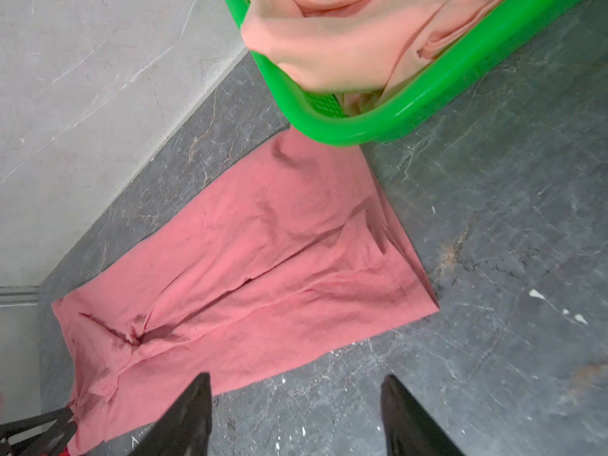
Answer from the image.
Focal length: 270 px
(1) i need to know: does the pink cloth @ (279,270) go farther from the camera or closer to the camera when it's moved to the green basket @ (528,10)?
a: farther
b: closer
Solution: b
(2) Seen from the wrist camera, is moving the green basket @ (528,10) toward the pink cloth @ (279,270) a move to the right or to the left?
a: right
b: left
Solution: b
(3) Does the pink cloth @ (279,270) need to move down or up in the image so that it reaches the green basket @ (528,10)?
a: up
b: down
Solution: a
